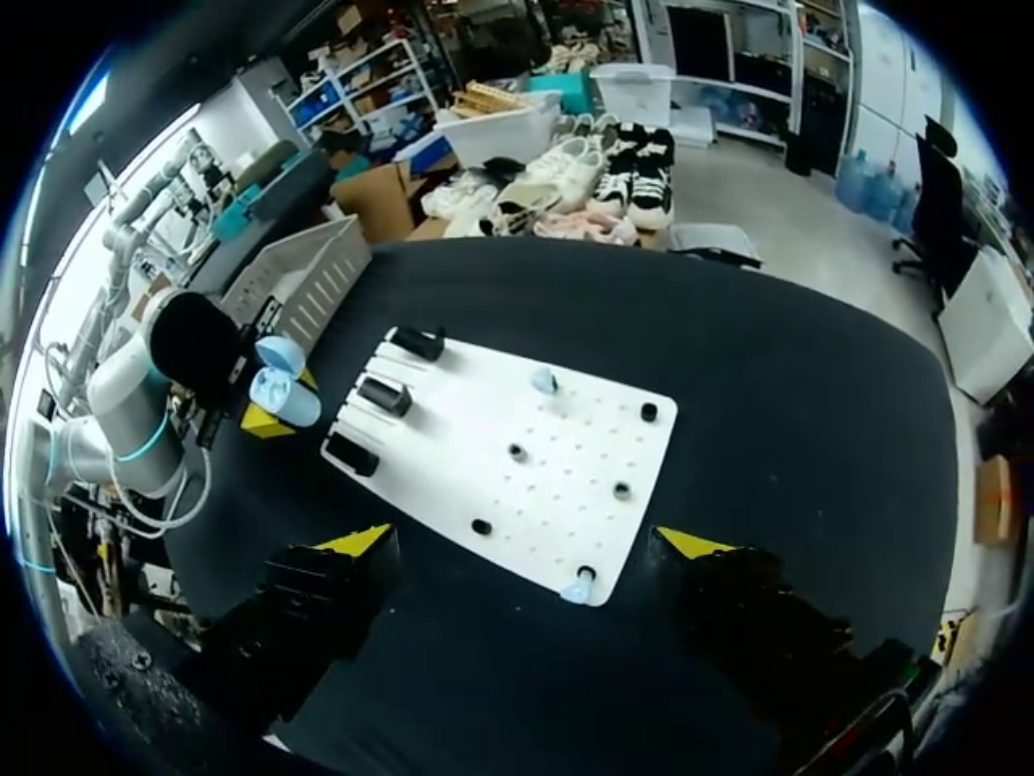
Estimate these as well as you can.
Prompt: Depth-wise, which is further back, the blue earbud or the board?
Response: The board is deeper.

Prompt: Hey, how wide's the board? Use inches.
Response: About 6.3 inches.

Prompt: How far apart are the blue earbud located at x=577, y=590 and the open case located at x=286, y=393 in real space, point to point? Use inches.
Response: The distance is about 7.7 inches.

